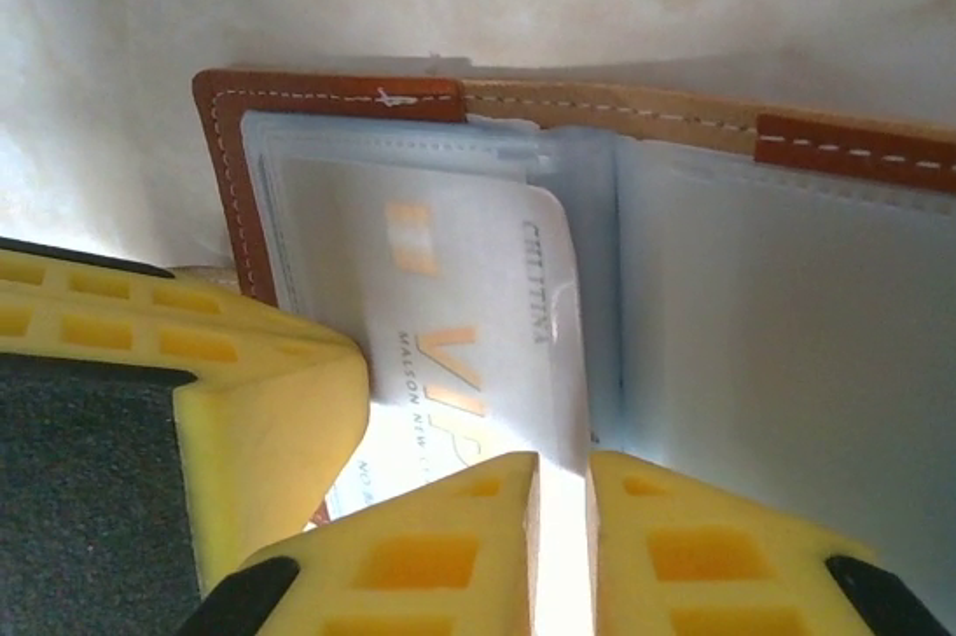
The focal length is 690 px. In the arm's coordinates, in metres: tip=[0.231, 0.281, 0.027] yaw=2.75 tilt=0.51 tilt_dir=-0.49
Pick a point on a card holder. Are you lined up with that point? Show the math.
Card holder: pixel (927, 156)
Going straight down, the gripper lands at: (590, 448)
Gap right in the picture ≈ 0.035 m
Gap up in the picture ≈ 0.047 m
Picture right, in the arm's axes = (cos(yaw), sin(yaw)) = (cos(2.75), sin(2.75)) = (-0.924, 0.382)
Picture up, in the arm's axes = (-sin(yaw), cos(yaw)) = (-0.382, -0.924)
Move = gap right × picture right + gap up × picture up = 0.035 × (-0.924, 0.382) + 0.047 × (-0.382, -0.924) = (-0.050, -0.030) m
Target = tip + move = (0.231, 0.281) + (-0.050, -0.030) = (0.181, 0.251) m
Distance to move = √((-0.050)² + (-0.030)²) = 0.058 m
Lined up (within 0.02 m)? 0.058 ≥ 0.02, so no
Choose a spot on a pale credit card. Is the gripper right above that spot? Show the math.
Pale credit card: pixel (464, 322)
Going straight down, the gripper lands at: (590, 448)
Gap right in the picture ≈ -0.021 m
Gap up in the picture ≈ 0.015 m
Picture right, in the arm's axes = (cos(yaw), sin(yaw)) = (cos(2.75), sin(2.75)) = (-0.924, 0.382)
Picture up, in the arm's axes = (-sin(yaw), cos(yaw)) = (-0.382, -0.924)
Move = gap right × picture right + gap up × picture up = -0.021 × (-0.924, 0.382) + 0.015 × (-0.382, -0.924) = (0.014, -0.022) m
Target = tip + move = (0.231, 0.281) + (0.014, -0.022) = (0.245, 0.259) m
Distance to move = √(0.014² + (-0.022)²) = 0.026 m
Lined up (within 0.02 m)? 0.026 ≥ 0.02, so no
